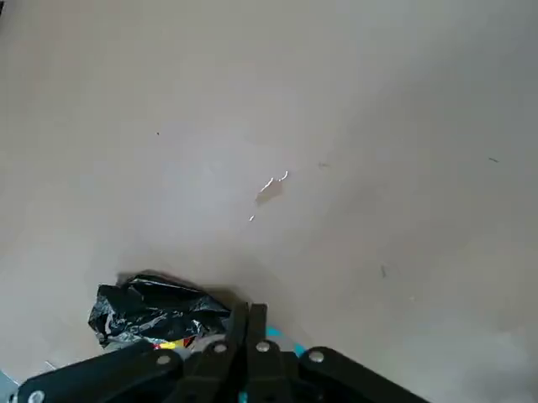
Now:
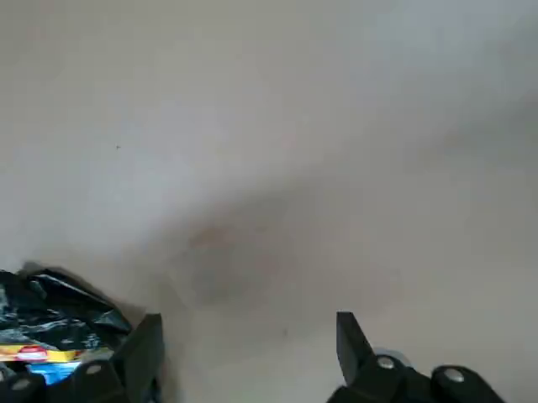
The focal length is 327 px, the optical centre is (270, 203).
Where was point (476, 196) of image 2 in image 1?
out of view
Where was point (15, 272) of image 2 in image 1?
[114, 284]
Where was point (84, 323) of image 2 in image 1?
[182, 313]
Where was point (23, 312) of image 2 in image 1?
[130, 316]
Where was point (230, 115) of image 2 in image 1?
[253, 55]
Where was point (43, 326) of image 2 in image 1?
[149, 323]
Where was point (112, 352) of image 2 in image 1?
[216, 333]
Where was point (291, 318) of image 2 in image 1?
[385, 253]
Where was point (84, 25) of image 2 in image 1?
[92, 26]
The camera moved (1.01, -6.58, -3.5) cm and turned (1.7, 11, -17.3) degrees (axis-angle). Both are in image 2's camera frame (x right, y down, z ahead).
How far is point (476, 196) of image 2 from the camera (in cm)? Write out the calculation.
Same point in image 1: out of view, so can't triangulate
Estimated depth ≈ 41.6 cm
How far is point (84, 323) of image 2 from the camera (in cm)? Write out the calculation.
Same point in image 1: (182, 313)
Lens distortion: small
Without the rotation = (182, 313) rotated by (-1.7, -11, 17.3) degrees = (75, 289)
Parallax in y = 289 - 323 = -34 px
Pixels from centre = 289 - 203 = 86 px
Depth = (focal length × move down - pixels from centre × move ahead) / parallax = (327 × (-6.58) - 86 × (-3.5)) / (-34) = (-2151.66 - (-301)) / (-34) = -1850.66 / (-34) = 54.4 cm
